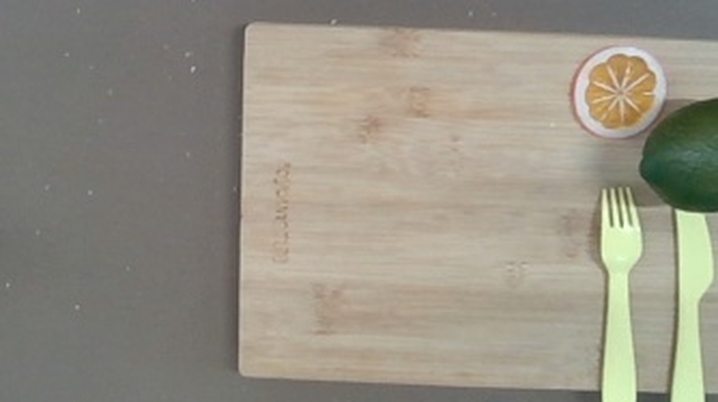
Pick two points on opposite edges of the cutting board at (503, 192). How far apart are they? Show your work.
Physical size ≈ 23.5 cm
Edge pixels: (497, 385), (509, 32)
Apparent size = √((509 - 497)² + (385 - 32)²) = 353 px
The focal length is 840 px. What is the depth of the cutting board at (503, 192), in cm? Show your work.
Distance = focal length × physical size / apparent size = 840 × 23.5 / 353 = 55.9 cm
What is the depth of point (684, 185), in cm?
47.4
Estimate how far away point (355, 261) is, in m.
0.541
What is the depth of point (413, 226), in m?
0.535
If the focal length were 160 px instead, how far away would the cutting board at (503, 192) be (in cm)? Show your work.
Distance = focal length × physical size / apparent size = 160 × 23.5 / 353 = 10.7 cm
